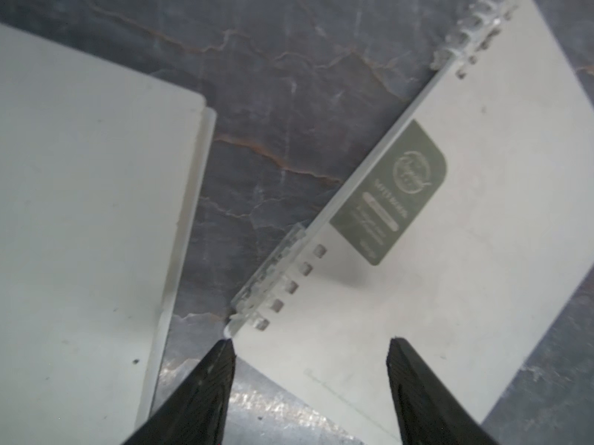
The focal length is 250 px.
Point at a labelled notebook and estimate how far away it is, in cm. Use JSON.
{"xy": [487, 231], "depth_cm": 13.8}
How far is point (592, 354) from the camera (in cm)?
17.1
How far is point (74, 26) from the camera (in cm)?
9.7
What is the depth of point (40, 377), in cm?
9.7
